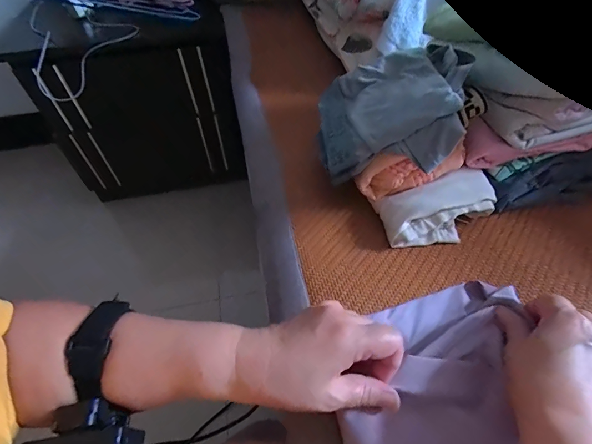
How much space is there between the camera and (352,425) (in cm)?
25.6

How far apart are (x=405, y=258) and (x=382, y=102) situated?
0.176 metres

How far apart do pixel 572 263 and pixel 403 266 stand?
0.172 metres

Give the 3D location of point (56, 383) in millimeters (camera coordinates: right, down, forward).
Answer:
(-162, 109, 235)

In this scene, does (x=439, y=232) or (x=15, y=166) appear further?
(x=15, y=166)

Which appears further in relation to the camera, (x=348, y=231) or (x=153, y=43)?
(x=153, y=43)

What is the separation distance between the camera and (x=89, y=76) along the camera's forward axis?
78.1 centimetres

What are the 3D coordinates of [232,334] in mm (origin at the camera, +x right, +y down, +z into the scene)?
(-45, 81, 249)

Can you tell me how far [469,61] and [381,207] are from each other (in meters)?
0.174

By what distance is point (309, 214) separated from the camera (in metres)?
0.424

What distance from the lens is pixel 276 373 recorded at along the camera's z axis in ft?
0.742

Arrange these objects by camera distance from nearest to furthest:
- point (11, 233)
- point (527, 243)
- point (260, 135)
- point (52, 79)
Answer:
point (527, 243) → point (260, 135) → point (52, 79) → point (11, 233)

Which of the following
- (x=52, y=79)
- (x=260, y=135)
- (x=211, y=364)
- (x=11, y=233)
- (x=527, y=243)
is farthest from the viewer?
(x=11, y=233)

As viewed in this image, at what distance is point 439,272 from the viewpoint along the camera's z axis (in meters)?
0.362

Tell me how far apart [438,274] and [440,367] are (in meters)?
0.117

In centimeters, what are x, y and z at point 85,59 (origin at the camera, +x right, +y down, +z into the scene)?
(-45.6, -35.2, 75.2)

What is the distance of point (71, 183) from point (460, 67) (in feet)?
4.752

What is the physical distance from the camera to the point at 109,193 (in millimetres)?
1064

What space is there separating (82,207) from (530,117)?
149.4 centimetres

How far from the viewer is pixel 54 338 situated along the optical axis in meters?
0.241

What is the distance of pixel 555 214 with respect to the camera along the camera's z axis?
401 millimetres

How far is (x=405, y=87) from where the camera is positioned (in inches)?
14.88
